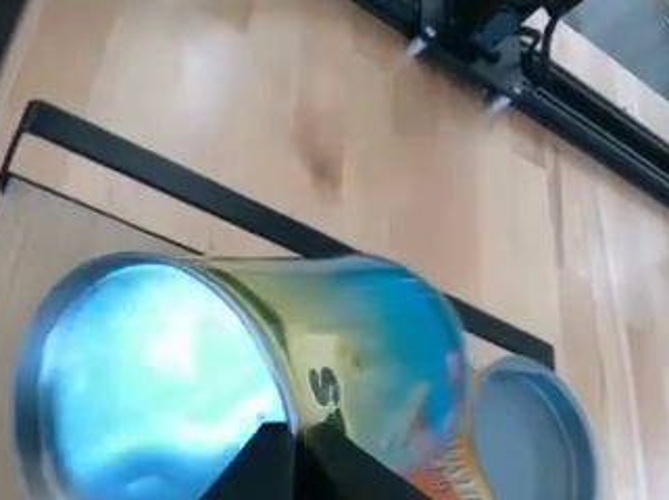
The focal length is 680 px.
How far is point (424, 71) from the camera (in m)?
0.60
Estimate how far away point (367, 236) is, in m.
0.49
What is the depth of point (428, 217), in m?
0.54
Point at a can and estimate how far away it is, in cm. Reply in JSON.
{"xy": [186, 351], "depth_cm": 12.5}
